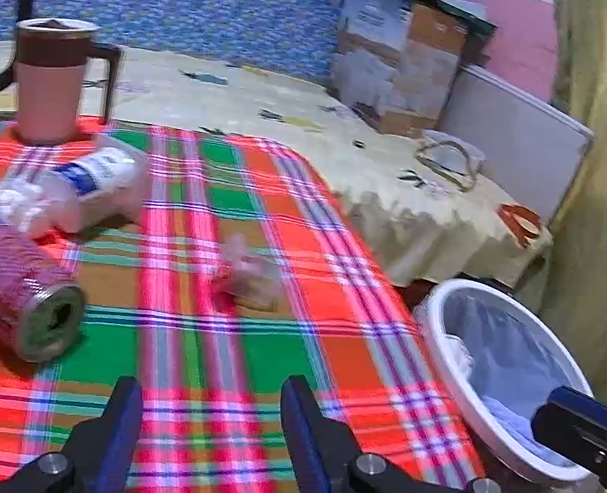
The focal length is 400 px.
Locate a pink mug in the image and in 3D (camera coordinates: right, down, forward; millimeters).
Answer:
(55, 84), at (-244, -177, 337)

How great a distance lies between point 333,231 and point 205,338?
208mm

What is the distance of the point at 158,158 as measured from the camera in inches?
16.12

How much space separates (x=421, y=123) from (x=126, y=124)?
4.045 ft

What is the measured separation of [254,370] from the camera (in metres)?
0.226

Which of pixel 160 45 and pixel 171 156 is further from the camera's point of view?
pixel 160 45

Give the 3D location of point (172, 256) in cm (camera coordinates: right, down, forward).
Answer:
(-9.5, 0.7, 28.3)

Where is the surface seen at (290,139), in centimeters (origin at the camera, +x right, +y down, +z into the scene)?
(-2.4, -23.8, 88.5)

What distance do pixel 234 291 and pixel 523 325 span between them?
14.22 inches

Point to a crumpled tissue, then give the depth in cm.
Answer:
[25,205], 22.3 cm

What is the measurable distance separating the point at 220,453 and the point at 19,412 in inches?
3.95

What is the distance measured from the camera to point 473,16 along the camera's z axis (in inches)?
49.29

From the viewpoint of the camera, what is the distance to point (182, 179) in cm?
38.5

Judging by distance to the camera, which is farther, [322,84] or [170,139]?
[322,84]

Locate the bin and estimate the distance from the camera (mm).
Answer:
[438,330], 317 mm

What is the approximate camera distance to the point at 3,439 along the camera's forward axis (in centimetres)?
12.8

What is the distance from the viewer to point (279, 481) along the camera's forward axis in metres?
0.172

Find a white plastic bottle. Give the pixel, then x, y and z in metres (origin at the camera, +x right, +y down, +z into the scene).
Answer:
(97, 189), at (-0.139, -0.042, 0.250)

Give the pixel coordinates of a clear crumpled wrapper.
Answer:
(245, 274)

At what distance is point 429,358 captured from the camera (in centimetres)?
29.4

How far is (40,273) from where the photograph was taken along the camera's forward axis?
6.29 inches

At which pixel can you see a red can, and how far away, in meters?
[12, 284], 0.149 meters

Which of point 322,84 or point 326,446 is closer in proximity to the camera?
point 326,446
